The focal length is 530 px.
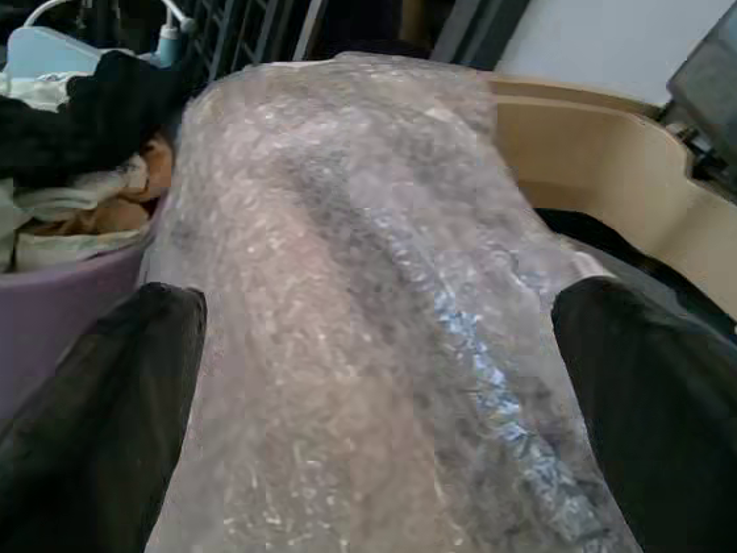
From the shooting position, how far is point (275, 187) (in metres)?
0.201

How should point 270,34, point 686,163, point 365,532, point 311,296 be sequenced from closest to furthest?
point 365,532
point 311,296
point 686,163
point 270,34

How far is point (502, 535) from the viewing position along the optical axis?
116 millimetres

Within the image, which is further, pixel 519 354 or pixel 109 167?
pixel 109 167

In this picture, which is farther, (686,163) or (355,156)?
(686,163)

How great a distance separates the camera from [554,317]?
10.7 cm

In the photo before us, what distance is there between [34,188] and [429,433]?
0.421 metres

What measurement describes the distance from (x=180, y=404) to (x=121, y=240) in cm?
41.9

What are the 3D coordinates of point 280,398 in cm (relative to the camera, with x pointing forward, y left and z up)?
(13.7, 2.3, -3.1)

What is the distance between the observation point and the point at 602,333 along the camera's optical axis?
0.087 m

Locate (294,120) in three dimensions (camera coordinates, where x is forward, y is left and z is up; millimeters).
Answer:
(230, 33, 68)

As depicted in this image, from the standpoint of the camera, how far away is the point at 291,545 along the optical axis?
0.118m

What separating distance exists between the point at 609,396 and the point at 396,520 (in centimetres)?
5.7

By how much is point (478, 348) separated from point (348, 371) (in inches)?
1.33

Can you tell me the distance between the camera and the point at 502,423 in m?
0.130

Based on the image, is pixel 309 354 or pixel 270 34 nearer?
pixel 309 354

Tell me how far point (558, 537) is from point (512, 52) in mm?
759

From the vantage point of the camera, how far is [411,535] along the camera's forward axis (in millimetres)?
116

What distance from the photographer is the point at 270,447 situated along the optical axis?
0.131 m

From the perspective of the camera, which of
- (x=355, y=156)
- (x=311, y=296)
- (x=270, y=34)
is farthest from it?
(x=270, y=34)

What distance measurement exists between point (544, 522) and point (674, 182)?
1.348 feet

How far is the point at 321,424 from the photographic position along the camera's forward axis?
0.427ft

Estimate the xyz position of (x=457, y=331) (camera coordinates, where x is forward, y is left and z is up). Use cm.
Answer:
(13.9, -2.3, -1.4)
